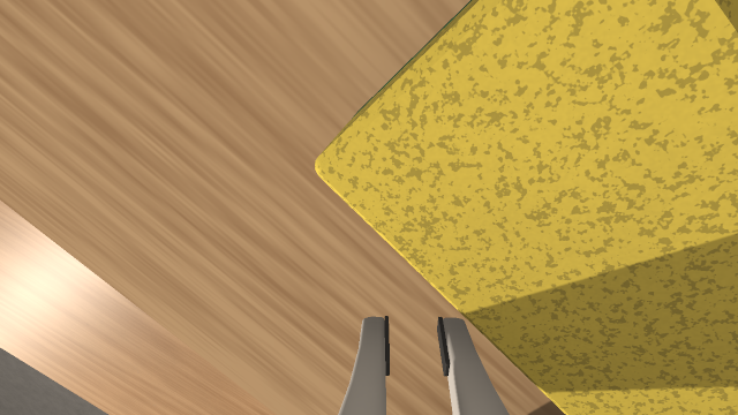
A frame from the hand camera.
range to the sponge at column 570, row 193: 7 cm
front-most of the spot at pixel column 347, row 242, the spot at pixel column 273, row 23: the spot at pixel column 273, row 23
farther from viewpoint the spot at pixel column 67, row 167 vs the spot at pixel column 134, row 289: the spot at pixel column 134, row 289
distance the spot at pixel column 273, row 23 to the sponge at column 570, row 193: 7 cm
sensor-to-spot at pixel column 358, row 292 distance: 14 cm
